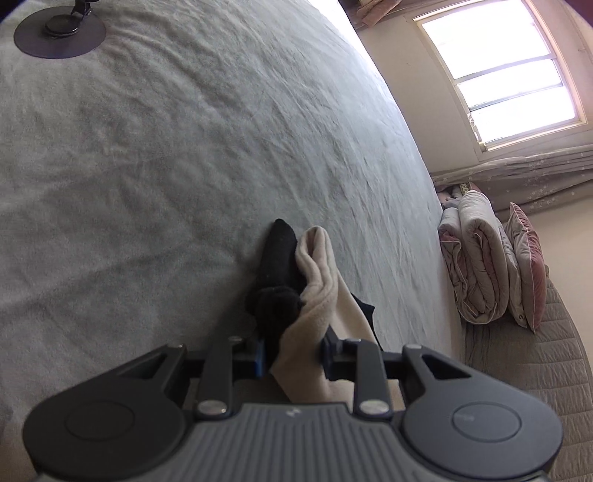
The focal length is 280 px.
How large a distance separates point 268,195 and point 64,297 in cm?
18.1

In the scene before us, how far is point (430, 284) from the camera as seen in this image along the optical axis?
693mm

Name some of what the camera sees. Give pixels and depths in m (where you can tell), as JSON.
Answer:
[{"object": "pink pillow", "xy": [532, 272]}, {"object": "grey bed", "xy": [166, 167], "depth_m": 0.160}]

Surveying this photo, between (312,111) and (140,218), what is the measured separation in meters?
0.315

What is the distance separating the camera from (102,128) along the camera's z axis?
12.5 centimetres

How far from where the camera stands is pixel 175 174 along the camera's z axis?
165 millimetres

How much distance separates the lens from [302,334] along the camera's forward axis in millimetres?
130

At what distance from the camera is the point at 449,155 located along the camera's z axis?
2.092 meters

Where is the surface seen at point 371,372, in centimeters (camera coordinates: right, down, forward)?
(2.5, 3.5, 7.9)

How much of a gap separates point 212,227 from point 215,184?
0.112 ft

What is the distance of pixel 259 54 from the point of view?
287 mm

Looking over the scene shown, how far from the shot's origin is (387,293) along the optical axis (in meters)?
0.410

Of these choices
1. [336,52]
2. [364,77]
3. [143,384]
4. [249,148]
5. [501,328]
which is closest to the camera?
[143,384]

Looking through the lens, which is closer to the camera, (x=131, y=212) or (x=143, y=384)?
(x=143, y=384)

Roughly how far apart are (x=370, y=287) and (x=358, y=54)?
104.6cm

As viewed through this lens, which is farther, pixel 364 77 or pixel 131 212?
pixel 364 77

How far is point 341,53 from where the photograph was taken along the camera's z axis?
2.163ft

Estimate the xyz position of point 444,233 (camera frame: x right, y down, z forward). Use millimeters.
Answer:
(643, -118, 1044)
